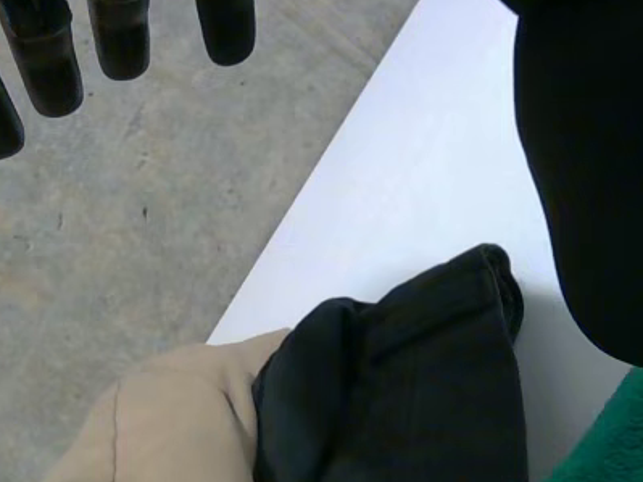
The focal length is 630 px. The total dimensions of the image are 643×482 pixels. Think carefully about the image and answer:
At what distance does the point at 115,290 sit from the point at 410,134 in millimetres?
256

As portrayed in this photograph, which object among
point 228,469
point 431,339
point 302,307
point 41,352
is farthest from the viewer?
point 41,352

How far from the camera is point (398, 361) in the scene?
0.723 ft

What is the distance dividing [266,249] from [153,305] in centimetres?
10.4

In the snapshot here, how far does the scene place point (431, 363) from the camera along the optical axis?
0.207 metres

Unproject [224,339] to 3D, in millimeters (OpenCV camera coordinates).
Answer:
(-75, 76, 482)

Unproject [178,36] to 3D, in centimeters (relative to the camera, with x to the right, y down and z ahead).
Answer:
(-11.2, -15.8, 49.6)

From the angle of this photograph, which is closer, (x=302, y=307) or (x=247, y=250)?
(x=302, y=307)

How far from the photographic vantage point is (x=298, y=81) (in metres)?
0.537

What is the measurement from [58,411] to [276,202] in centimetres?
24.8

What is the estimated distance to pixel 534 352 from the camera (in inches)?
8.35

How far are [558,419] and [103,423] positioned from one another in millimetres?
192

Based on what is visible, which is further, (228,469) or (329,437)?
(329,437)

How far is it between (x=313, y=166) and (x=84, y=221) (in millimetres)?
194

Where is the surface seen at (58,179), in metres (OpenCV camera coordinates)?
(-0.200, -0.047, 0.468)

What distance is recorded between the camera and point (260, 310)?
45.2cm

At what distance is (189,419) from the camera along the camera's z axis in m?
0.231

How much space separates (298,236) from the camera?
477mm

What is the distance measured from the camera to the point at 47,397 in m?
0.476

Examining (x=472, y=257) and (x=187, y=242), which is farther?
(x=187, y=242)

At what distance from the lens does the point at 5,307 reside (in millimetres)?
460

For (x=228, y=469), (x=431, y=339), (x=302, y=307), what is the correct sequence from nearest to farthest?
(x=228, y=469) → (x=431, y=339) → (x=302, y=307)

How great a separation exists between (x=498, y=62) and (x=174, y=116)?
9.90 inches
